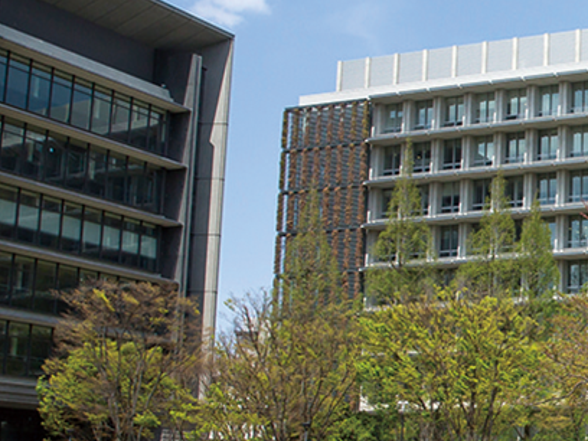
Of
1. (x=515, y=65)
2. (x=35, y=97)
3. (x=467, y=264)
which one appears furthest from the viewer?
(x=515, y=65)

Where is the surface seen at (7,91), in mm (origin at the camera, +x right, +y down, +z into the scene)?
(-11285, -5108, 49242)

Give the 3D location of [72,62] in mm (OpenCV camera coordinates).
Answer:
(-9160, -6560, 51489)

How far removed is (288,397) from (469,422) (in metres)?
6.61

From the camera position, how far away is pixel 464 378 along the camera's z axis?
144 ft

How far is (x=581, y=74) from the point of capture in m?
73.8

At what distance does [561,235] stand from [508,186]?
530 centimetres

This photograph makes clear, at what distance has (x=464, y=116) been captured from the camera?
78.4 m

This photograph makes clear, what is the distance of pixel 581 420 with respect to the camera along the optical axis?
5007 cm

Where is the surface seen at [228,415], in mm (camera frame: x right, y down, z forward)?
(-2334, 6996, 43979)

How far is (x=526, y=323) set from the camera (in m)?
46.1

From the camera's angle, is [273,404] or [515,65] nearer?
[273,404]

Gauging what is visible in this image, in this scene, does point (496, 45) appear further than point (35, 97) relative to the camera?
Yes

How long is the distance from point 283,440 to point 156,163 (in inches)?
713

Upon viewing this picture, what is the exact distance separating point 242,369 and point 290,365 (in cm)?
170

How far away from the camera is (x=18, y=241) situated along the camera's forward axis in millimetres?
50022

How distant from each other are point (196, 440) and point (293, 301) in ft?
23.8

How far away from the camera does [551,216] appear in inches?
2948

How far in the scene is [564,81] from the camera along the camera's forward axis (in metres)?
75.0

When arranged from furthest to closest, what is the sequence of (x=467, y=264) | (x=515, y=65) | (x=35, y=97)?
(x=515, y=65) > (x=467, y=264) > (x=35, y=97)

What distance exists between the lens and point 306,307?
159ft

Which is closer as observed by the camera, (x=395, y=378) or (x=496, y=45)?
(x=395, y=378)

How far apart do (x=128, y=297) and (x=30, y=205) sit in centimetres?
695
